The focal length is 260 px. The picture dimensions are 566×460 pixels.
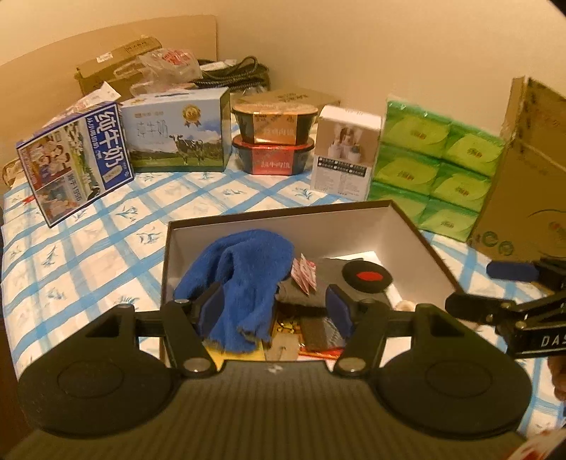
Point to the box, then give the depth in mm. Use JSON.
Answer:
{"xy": [417, 240], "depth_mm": 344}

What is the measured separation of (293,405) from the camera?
4.7cm

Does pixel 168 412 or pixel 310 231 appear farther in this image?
pixel 310 231

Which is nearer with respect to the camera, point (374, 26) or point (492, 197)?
point (492, 197)

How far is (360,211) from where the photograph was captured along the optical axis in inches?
15.58

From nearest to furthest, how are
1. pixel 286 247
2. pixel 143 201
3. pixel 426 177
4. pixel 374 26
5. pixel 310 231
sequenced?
1. pixel 286 247
2. pixel 310 231
3. pixel 426 177
4. pixel 143 201
5. pixel 374 26

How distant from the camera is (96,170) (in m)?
0.540

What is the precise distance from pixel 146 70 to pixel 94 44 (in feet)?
1.445

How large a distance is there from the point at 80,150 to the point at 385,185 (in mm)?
696

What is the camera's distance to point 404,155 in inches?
18.13

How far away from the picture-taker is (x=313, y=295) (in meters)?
0.309

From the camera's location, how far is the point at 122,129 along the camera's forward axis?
22.80 inches

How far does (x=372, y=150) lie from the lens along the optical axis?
509 millimetres

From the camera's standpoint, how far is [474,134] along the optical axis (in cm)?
37.9

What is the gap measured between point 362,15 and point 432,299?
3.620 ft

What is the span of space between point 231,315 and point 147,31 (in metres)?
1.484

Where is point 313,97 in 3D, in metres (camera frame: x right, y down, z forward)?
(0.166, -0.556, 1.058)

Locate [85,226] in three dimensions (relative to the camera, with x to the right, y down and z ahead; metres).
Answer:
(-0.431, 0.005, 0.488)
